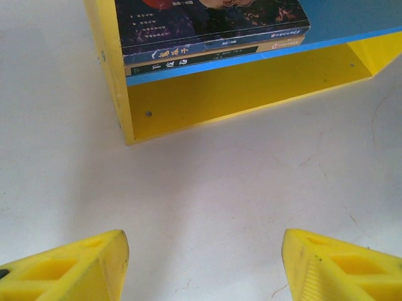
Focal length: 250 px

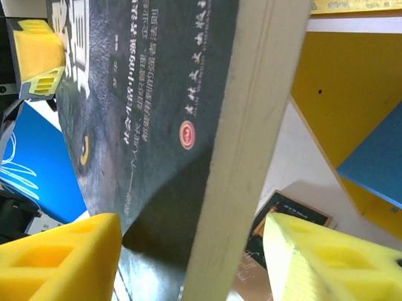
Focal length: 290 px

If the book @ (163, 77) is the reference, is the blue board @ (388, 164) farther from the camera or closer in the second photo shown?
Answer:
Farther.
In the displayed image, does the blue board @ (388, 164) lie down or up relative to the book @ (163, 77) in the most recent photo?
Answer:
Down.
